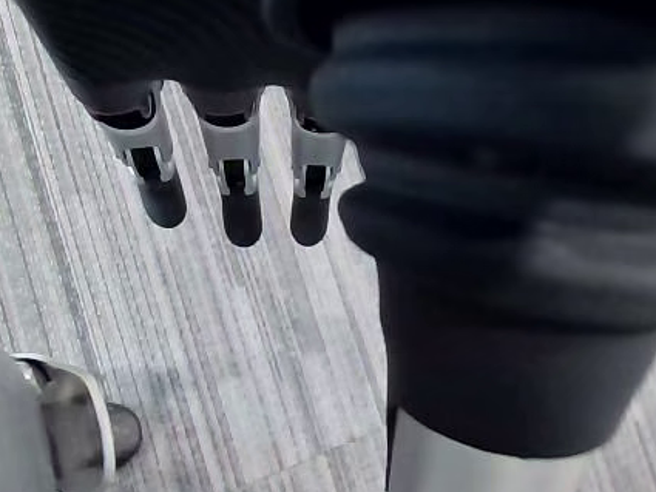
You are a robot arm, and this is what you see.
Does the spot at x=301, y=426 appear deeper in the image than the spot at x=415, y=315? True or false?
True
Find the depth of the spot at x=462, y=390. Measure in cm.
About 6.0 cm
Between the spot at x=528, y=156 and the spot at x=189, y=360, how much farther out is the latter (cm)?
About 39.6 cm
